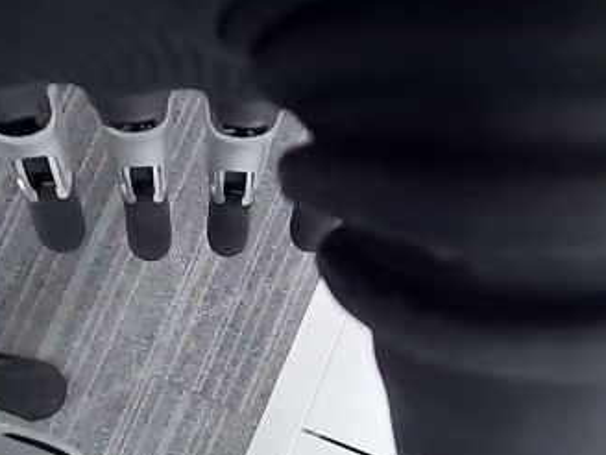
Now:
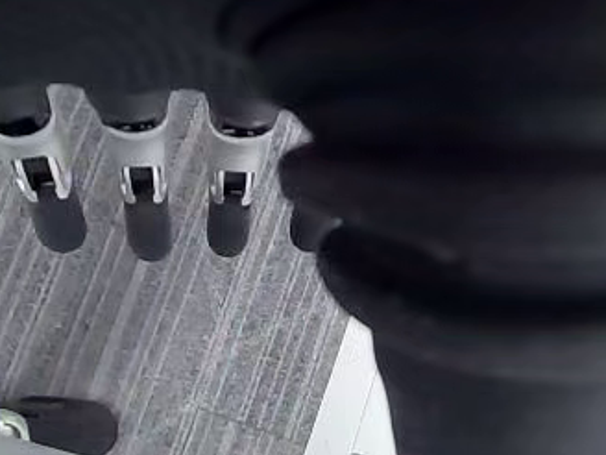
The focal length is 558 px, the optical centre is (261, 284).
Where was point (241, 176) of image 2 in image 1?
on the gripper
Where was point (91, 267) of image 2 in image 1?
hidden
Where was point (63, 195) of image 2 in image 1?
on the gripper
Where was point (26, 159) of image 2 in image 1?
on the gripper
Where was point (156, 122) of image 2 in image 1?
on the gripper
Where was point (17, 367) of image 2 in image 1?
out of view
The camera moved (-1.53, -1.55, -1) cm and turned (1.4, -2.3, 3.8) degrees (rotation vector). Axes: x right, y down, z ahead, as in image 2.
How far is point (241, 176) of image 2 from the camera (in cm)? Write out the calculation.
Match in image 1: it moves with the camera, so can't triangulate
Estimated depth ≈ 17.5 cm
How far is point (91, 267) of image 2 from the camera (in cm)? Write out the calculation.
Match in image 1: hidden, so can't triangulate
Estimated depth ≈ 51.6 cm
